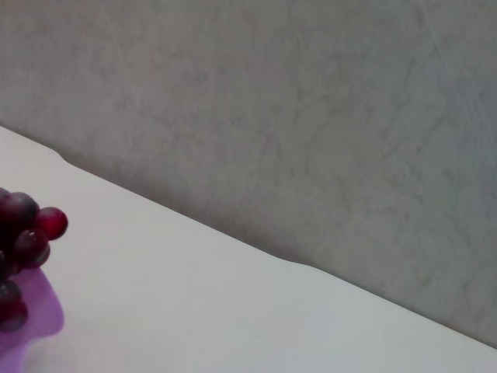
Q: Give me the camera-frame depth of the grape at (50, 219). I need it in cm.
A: 24.2
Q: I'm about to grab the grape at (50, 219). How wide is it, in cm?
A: 1.6
